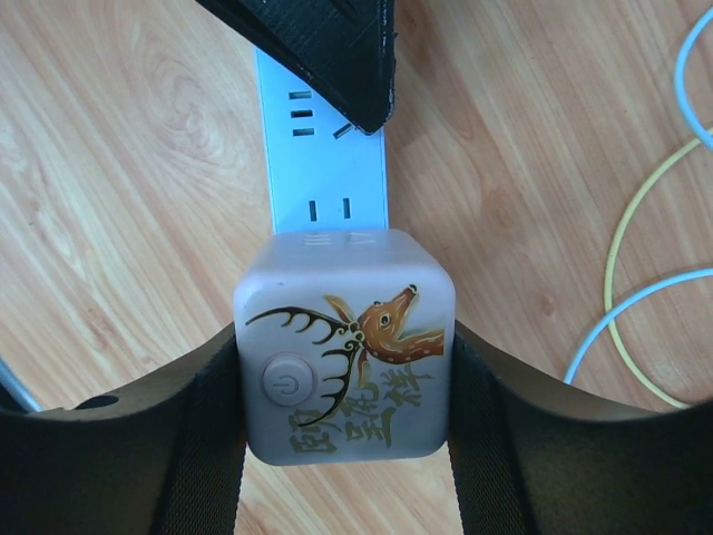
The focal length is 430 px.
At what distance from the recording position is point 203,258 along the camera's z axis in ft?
0.671

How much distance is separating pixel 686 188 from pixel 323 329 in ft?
0.545

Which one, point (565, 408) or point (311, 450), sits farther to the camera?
point (311, 450)

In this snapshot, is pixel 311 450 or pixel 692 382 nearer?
pixel 311 450

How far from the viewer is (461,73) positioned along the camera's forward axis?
0.173 m

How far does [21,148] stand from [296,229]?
146 mm

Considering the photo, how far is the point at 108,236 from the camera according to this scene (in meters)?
0.207

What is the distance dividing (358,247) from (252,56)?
4.18 inches

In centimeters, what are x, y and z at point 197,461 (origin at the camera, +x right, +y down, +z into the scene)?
(-3.1, 3.9, 8.5)

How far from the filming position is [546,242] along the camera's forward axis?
18.6 cm

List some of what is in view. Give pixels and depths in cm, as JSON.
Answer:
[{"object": "cube plug", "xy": [343, 372], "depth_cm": 10.9}, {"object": "white power strip", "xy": [324, 167], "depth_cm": 15.6}]

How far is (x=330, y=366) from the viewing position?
108 mm

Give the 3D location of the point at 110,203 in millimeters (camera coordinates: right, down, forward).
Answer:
(-114, -29, 203)

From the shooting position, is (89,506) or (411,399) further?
(411,399)

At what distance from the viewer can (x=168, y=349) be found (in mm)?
219

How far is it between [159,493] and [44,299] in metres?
0.198

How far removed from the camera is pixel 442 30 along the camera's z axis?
169mm

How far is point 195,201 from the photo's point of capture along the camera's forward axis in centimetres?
19.8
